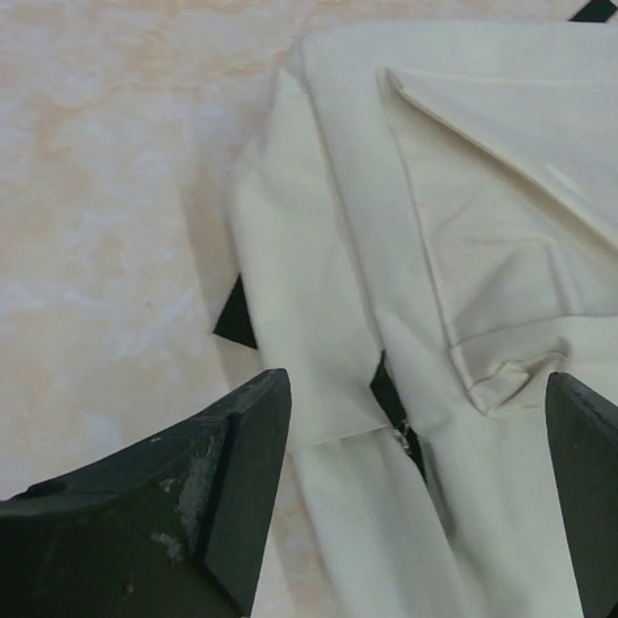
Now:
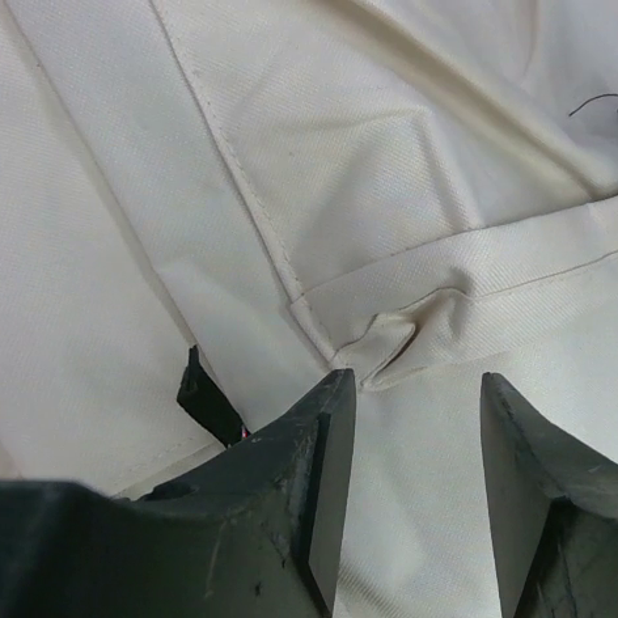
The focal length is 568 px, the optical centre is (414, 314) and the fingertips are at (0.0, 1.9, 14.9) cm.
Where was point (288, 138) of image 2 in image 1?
[466, 246]
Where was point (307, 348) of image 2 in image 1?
[453, 379]
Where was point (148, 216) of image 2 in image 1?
[377, 281]
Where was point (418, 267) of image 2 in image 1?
[537, 335]
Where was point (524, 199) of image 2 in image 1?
[617, 303]
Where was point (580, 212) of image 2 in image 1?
out of view
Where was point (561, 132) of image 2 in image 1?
out of view
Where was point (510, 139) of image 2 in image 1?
[616, 264]
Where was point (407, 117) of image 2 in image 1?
[541, 242]
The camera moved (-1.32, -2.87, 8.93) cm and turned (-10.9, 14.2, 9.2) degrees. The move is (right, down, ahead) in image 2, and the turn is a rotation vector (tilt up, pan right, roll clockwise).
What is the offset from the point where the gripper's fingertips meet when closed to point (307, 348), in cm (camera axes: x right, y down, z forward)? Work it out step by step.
Match in image 1: (453, 379)
Lens distortion: small
With the camera's turn undone = (453, 379) rotated by (10.9, -14.2, -9.2) degrees = (313, 275)
Shift in y = 275 − 348 = -73 px
Pixels from centre = 275 − 314 = -39 px
Depth = (focal length × move down − pixels from centre × move ahead) / shift = (568 × (-2.87) − (-39) × 8.93) / (-73) = (-1630.16 − (-348.27)) / (-73) = -1281.89 / (-73) = 17.6 cm
Right of the camera = (x − centre x) × depth / focal length = (307 − 414) × 17.6 / 568 = -3.3 cm
Down from the camera = (y − centre y) × depth / focal length = (348 − 314) × 17.6 / 568 = 1.1 cm
From the fingertips = (right, down, depth) − fingertips = (-3.3, 1.1, 17.6) − (0.0, 1.9, 14.9) = (-3.3, -0.8, 2.7) cm
Between the fingers? no
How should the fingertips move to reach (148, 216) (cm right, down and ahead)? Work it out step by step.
Match in image 1: (377, 281)
Lens distortion: small
With the camera's turn undone = (377, 281) rotated by (10.9, -14.2, -9.2) degrees = (213, 184)
Shift in x = 213 − 148 = 65 px
Pixels from centre = 213 − 414 = -201 px
Depth = (focal length × move right − pixels from centre × move ahead) / shift = (568 × (-1.32) − (-201) × 8.93) / 65 = (-749.76 − (-1794.93)) / 65 = 1045.17 / 65 = 16.1 cm
Right of the camera = (x − centre x) × depth / focal length = (148 − 414) × 16.1 / 568 = -7.5 cm
Down from the camera = (y − centre y) × depth / focal length = (216 − 314) × 16.1 / 568 = -2.8 cm
From the fingertips = (right, down, depth) − fingertips = (-7.5, -2.8, 16.1) − (0.0, 1.9, 14.9) = (-7.5, -4.7, 1.2) cm
Between the fingers? no
